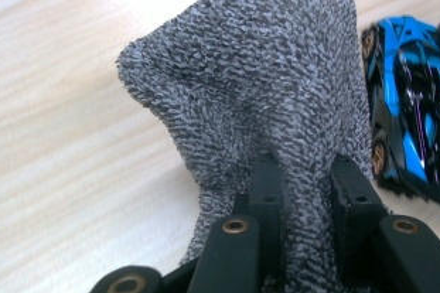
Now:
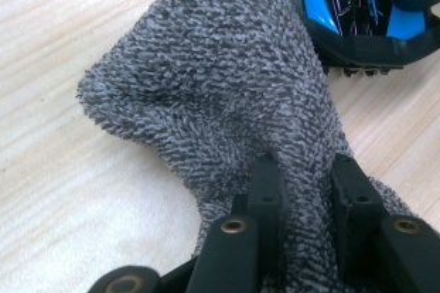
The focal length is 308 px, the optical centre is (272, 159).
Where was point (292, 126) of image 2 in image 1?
moved
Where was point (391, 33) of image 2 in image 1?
out of view
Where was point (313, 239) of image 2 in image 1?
moved
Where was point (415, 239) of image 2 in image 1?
on the gripper
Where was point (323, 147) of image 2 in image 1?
moved
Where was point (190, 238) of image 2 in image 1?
out of view
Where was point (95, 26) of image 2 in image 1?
hidden
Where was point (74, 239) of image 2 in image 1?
out of view
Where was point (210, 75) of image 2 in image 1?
moved
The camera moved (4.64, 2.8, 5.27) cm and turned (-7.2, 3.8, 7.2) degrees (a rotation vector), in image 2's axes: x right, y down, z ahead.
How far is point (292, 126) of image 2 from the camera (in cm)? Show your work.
In image 1: it moved, so can't triangulate
Depth ≈ 8.6 cm
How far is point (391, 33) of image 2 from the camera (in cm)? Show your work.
In image 1: out of view, so can't triangulate
Depth ≈ 12.5 cm
